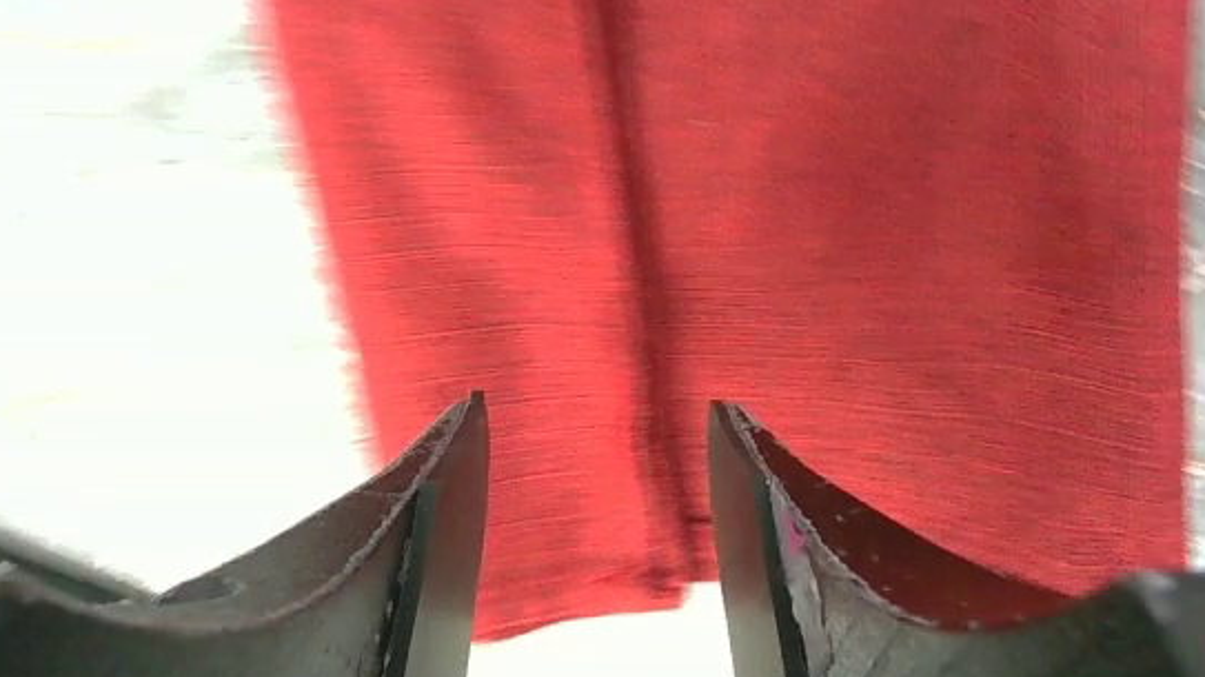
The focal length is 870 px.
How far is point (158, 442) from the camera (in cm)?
24.1
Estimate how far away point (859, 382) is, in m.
0.183
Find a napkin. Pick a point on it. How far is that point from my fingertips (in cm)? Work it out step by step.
Where the fingertips would meet: at (597, 420), depth ≈ 14.9 cm
Napkin: at (791, 98), depth ≈ 16.7 cm
Ahead = object depth - fingertip depth = 16.7 - 14.9 = 1.8 cm
Right of the fingertips ≈ 3.7 cm
Down from the fingertips ≈ -5.9 cm
Distance = √(ahead² + right² + down²) = √(1.8² + 3.7² + (-5.9)²) = 7.2 cm
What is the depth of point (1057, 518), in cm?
18.2
